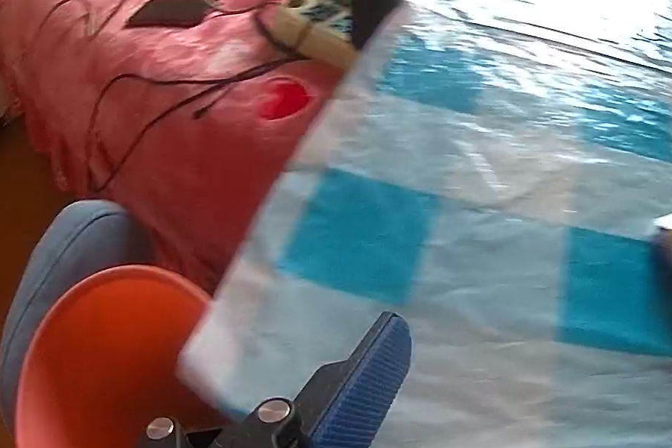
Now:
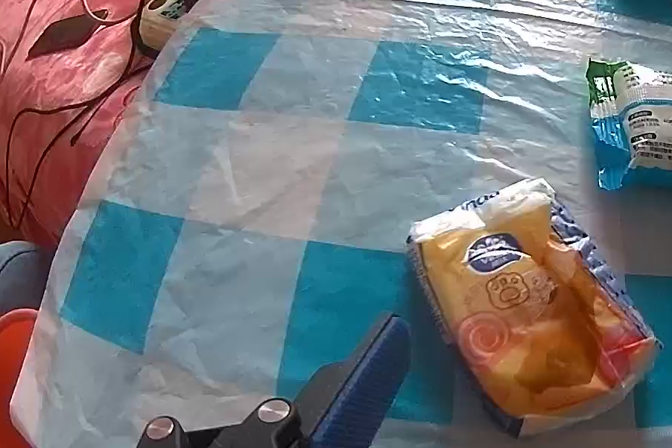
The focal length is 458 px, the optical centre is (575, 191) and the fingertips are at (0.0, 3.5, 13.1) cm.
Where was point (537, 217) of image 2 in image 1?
out of view
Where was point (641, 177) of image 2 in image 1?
out of view
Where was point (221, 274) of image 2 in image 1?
[493, 244]
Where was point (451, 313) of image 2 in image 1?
out of view
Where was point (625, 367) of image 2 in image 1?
out of view
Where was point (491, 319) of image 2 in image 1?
out of view
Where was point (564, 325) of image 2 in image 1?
out of view
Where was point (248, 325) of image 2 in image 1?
[523, 285]
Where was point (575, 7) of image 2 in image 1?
out of view
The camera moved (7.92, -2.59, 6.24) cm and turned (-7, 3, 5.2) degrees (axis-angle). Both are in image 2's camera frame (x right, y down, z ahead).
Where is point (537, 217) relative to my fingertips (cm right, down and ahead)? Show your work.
In image 1: out of view, so can't triangulate
Depth ≈ 14.8 cm
Right of the camera = (x − centre x) × depth ÷ focal length = (537 − 575) × 14.8 ÷ 458 = -1.2 cm
Down from the camera = (y − centre y) × depth ÷ focal length = (217 − 191) × 14.8 ÷ 458 = 0.8 cm
Offset = (right, down, depth) − fingertips = (-1.2, 0.8, 14.8) − (0.0, 3.5, 13.1) = (-1.2, -2.7, 1.7) cm
Between the fingers? no
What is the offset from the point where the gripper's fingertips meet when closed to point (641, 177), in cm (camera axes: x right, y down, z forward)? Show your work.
In image 1: out of view, so can't triangulate
Depth ≈ 17.2 cm
Right of the camera = (x − centre x) × depth ÷ focal length = (641 − 575) × 17.2 ÷ 458 = 2.5 cm
Down from the camera = (y − centre y) × depth ÷ focal length = (177 − 191) × 17.2 ÷ 458 = -0.5 cm
Offset = (right, down, depth) − fingertips = (2.5, -0.5, 17.2) − (0.0, 3.5, 13.1) = (2.5, -4.0, 4.1) cm
Between the fingers? no
